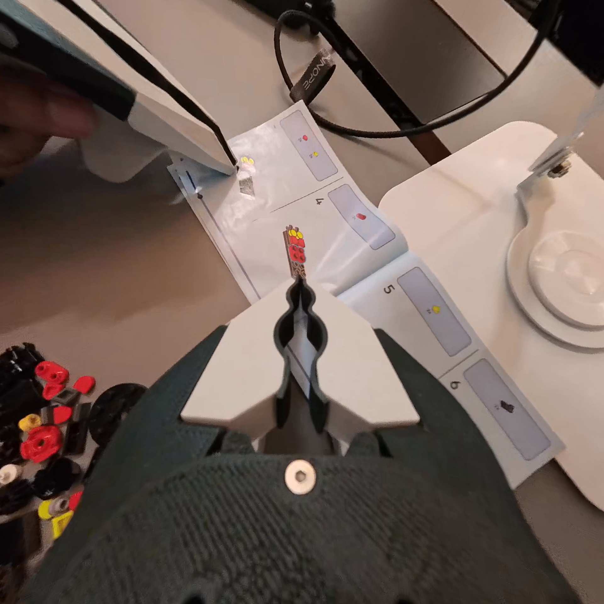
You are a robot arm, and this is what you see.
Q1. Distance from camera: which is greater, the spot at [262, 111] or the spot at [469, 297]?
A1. the spot at [262, 111]

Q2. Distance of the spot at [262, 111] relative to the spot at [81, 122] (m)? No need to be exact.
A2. 0.12 m

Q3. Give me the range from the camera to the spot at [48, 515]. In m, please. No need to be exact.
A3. 0.12 m

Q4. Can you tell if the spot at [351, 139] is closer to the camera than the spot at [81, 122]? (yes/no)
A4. no

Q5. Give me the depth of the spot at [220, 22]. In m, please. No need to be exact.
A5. 0.21 m

